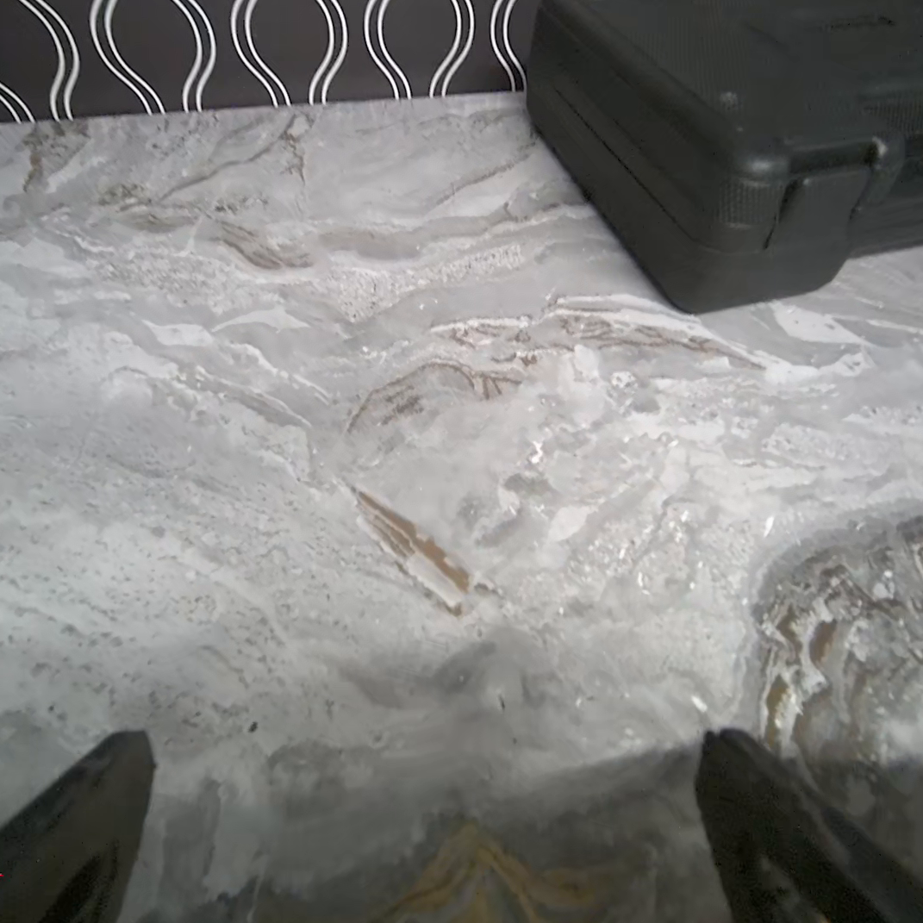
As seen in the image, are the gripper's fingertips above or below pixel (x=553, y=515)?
below

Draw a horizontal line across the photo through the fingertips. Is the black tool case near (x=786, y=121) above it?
yes

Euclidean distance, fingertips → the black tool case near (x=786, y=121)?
22.5 cm

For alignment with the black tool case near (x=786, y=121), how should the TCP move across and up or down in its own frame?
right by 12.4 cm, then up by 9.0 cm

